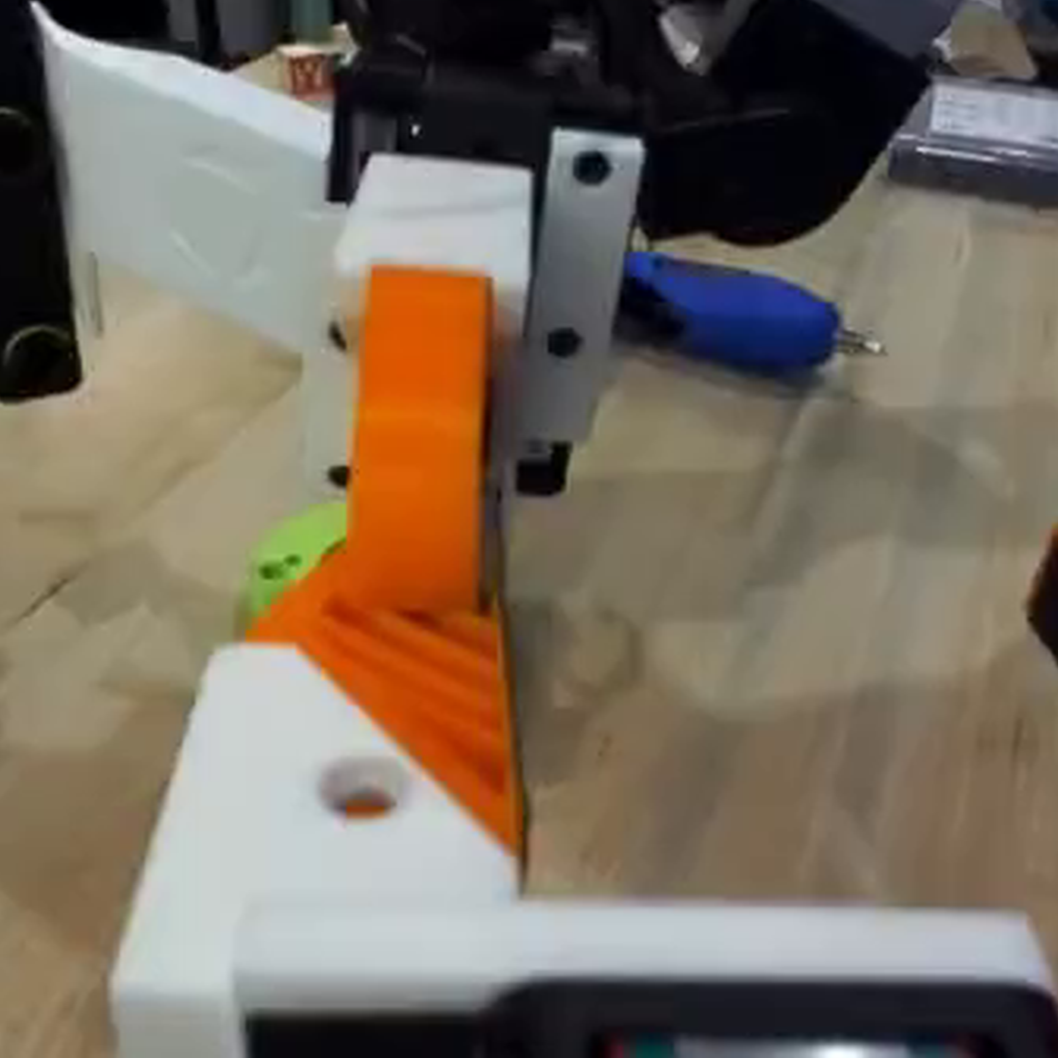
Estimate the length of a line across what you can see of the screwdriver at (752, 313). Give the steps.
True size ~ 4.7 cm
Opposite edges: (740, 369), (762, 274)
Apparent size = sqrt((762 - 740)**2 + (369 - 274)**2) = 98 px
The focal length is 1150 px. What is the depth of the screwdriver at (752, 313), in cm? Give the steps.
Depth = focal length * true size / apparent size = 1150 * 4.7 / 98 = 55.2 cm
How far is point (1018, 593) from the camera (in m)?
0.445
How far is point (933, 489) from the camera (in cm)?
49.8
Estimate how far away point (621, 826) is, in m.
0.347
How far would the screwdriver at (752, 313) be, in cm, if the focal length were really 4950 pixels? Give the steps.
Depth = focal length * true size / apparent size = 4950 * 4.7 / 98 = 237.4 cm
